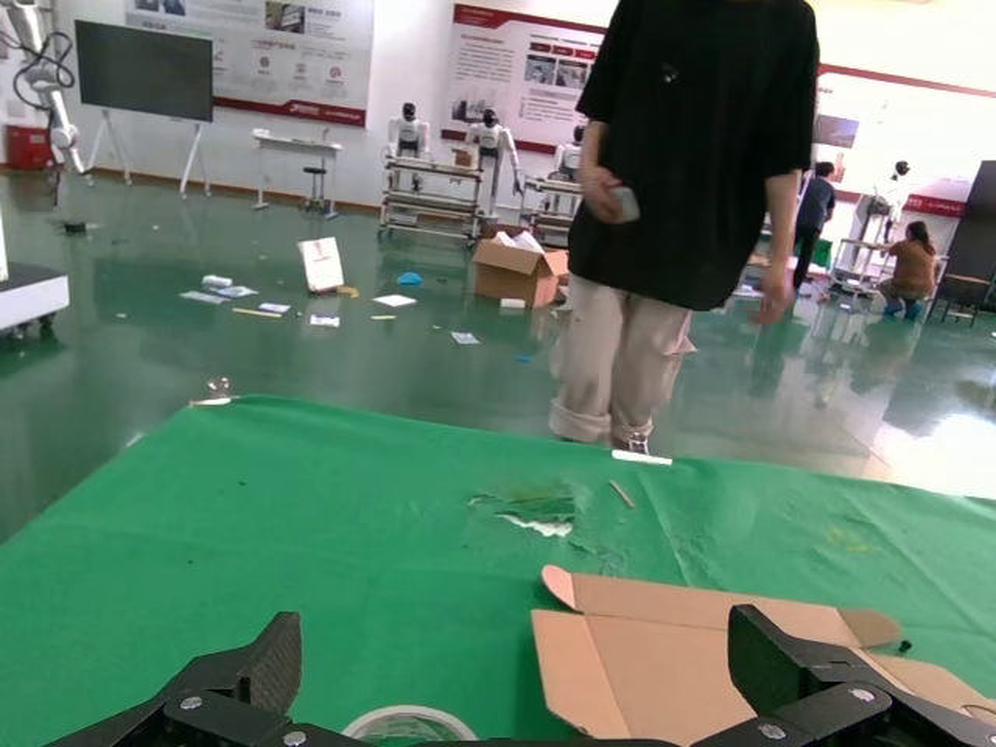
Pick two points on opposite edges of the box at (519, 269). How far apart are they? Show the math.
Physical size ≈ 33.1 cm
Endpoints: (515, 298), (523, 249)
Size in the image = √((523 - 515)² + (298 - 249)²) = 50 px
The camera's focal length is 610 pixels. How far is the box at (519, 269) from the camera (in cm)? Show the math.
Distance from the camera = focal length · physical size / size in the image = 610 · 33.1 / 50 = 403.8 cm
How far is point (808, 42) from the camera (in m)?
1.187
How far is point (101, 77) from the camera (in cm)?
517.7
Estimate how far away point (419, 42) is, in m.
5.203
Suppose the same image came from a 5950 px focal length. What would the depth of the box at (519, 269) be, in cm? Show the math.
Distance from the camera = focal length · physical size / size in the image = 5950 · 33.1 / 50 = 3938.9 cm
